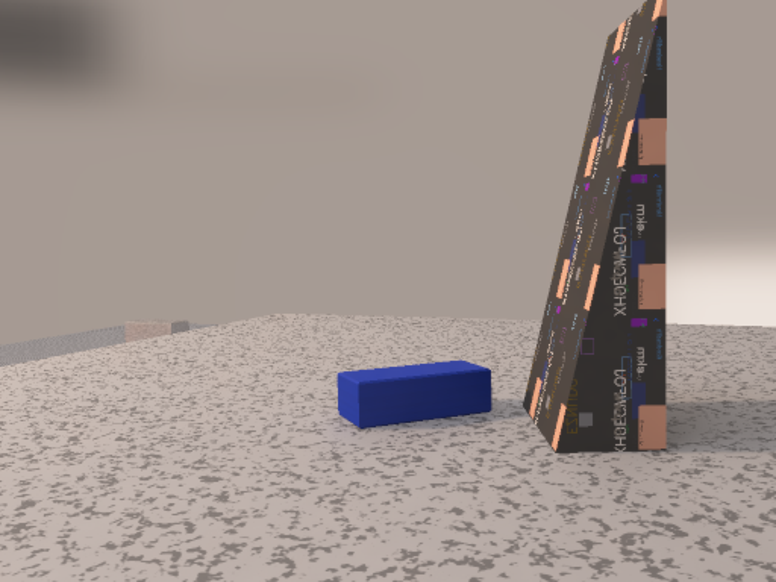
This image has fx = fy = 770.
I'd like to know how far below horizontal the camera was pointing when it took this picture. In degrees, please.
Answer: 4
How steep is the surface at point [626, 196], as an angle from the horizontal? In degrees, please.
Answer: 90
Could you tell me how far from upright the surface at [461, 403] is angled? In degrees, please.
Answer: 0
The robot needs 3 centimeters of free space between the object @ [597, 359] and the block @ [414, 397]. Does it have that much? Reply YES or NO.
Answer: NO.
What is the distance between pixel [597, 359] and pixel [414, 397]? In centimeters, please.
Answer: 11
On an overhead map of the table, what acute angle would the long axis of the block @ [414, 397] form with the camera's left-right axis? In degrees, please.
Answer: 22
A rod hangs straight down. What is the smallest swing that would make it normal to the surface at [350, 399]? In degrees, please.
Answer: 90
